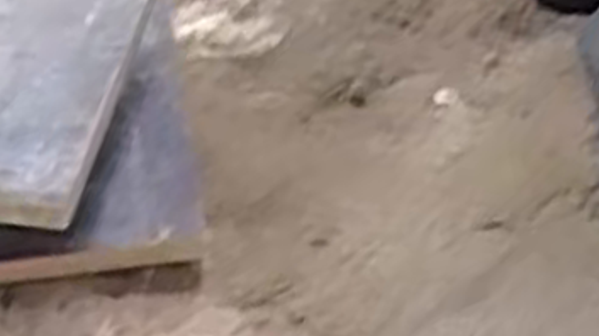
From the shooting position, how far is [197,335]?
70.0 cm

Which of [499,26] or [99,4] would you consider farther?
[499,26]

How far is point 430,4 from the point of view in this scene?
3.156ft

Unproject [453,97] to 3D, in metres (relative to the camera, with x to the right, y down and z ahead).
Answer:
(0.099, -0.045, 0.878)

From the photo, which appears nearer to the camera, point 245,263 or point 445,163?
point 245,263

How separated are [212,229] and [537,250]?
183 mm

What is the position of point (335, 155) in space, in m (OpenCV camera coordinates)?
(0.021, -0.008, 0.821)

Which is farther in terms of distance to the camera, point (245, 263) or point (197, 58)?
point (197, 58)

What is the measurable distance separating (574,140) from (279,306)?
0.235 m

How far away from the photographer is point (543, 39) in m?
0.929

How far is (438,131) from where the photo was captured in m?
0.849

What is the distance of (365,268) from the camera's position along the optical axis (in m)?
0.751

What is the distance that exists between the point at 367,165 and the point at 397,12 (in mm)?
174

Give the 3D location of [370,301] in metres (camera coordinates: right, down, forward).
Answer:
(0.038, 0.072, 0.734)

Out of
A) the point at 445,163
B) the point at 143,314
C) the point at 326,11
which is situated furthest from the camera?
the point at 326,11

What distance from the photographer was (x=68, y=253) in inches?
28.71

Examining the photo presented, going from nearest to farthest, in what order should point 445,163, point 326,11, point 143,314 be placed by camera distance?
point 143,314
point 445,163
point 326,11

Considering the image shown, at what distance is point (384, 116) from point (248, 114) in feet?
0.281

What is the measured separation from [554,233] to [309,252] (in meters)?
0.142

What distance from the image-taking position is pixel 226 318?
2.339 feet

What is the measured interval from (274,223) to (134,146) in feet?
0.310

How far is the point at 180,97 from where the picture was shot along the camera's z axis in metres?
0.829

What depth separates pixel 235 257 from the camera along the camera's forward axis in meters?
0.754
